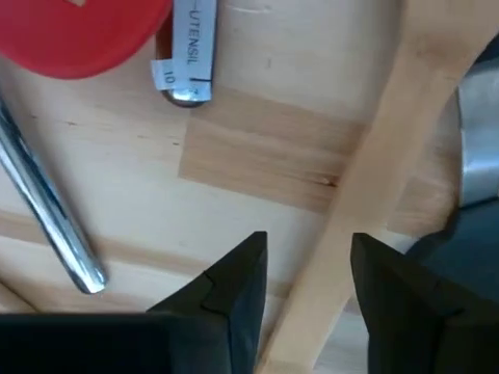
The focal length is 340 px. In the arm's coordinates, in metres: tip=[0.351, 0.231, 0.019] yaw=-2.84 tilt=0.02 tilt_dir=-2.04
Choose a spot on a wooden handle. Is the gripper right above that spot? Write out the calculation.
Wooden handle: at (450, 27)
Spot straight below the gripper: (304, 209)
Offset right in the image ≈ 0.038 m
Offset up in the image ≈ 0.066 m
Image right, in the arm's axes = (cos(yaw), sin(yaw)) = (cos(-2.84), sin(-2.84)) = (-0.955, -0.297)
Image up, in the arm's axes = (-sin(yaw), cos(yaw)) = (0.297, -0.955)
Move = offset right * image right + offset up * image up = 0.038 * (-0.955, -0.297) + 0.066 * (0.297, -0.955) = (-0.017, -0.074) m
Target = tip + move = (0.351, 0.231) + (-0.017, -0.074) = (0.334, 0.157) m
Distance to move = sqrt((-0.017)^2 + (-0.074)^2) = 0.076 m
Lined up (within 0.02 m)? 0.076 >= 0.02, so no
